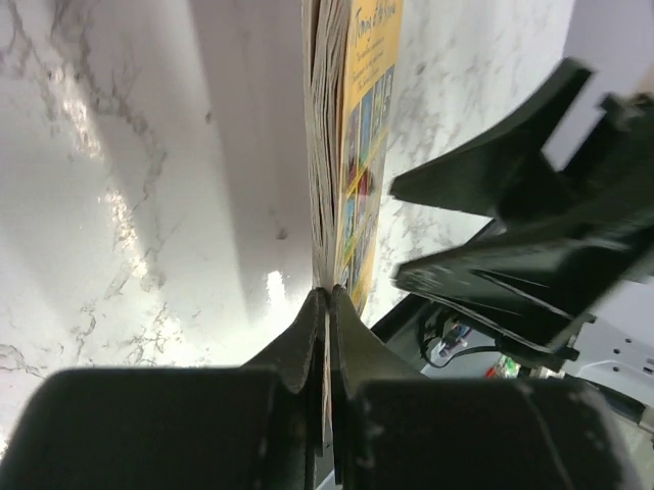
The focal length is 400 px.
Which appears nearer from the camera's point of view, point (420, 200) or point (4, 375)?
point (4, 375)

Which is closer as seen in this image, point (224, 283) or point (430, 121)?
point (224, 283)

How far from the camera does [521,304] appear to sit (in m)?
0.188

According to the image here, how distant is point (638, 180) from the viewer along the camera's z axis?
0.148 meters

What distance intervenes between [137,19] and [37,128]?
5.7 cm

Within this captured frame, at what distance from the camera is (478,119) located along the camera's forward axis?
16.40 inches

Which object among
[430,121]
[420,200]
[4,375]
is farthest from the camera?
[430,121]

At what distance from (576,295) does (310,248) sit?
167 mm

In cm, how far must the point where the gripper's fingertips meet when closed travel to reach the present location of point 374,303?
24.2

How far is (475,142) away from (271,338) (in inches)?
7.42

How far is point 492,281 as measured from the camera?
18.4 cm

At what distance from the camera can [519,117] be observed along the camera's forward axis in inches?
8.91

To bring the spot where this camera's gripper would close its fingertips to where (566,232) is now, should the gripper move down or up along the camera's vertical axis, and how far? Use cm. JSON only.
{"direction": "up", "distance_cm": 2.4}

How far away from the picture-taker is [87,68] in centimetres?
15.0

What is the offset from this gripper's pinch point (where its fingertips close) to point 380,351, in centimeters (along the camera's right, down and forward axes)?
(1.2, 0.4, -6.2)

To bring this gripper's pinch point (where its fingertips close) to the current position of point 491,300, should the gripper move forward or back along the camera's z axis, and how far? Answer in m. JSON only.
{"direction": "forward", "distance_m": 0.043}

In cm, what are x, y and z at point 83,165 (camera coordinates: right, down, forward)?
(-10.1, -3.3, 16.1)

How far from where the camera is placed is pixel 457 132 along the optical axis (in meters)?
0.389

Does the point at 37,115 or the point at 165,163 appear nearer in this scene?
the point at 37,115

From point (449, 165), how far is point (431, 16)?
13.4 cm

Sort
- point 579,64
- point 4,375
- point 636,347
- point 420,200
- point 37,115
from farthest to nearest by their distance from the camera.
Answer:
point 636,347 > point 420,200 > point 579,64 > point 4,375 > point 37,115

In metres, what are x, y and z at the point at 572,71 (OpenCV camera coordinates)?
(0.125, -0.091, 0.207)

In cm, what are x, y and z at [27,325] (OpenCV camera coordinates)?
(-12.8, 3.3, 16.6)

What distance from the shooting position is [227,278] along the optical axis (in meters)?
0.238

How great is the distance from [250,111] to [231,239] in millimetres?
71

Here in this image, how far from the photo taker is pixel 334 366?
7.8 cm

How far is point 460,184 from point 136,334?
0.205 m
